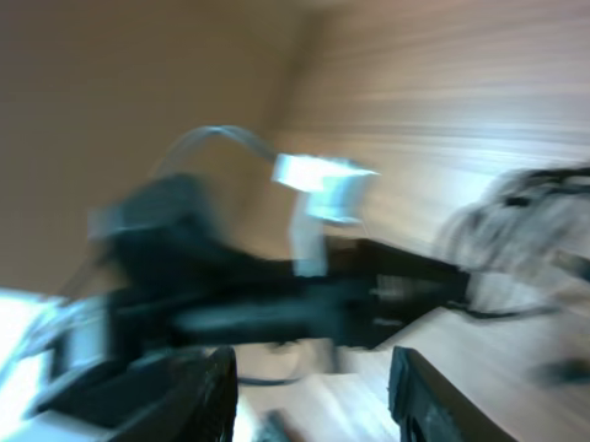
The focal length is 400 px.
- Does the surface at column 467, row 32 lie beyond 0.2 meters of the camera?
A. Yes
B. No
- A
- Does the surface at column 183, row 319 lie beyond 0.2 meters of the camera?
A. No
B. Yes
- B
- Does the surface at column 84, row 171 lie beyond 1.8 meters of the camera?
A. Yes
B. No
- B
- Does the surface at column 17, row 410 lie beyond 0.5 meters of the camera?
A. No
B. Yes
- A
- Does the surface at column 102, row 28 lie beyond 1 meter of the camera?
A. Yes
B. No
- B
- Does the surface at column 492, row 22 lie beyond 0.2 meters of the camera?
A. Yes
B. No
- A
